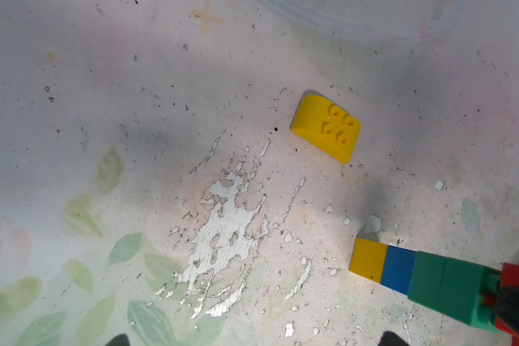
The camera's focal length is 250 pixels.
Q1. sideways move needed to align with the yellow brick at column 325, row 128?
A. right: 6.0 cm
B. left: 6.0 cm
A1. A

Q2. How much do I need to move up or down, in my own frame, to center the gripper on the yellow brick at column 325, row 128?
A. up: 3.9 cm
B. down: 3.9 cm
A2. A

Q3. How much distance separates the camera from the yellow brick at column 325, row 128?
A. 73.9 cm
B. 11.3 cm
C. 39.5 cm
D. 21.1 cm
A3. D

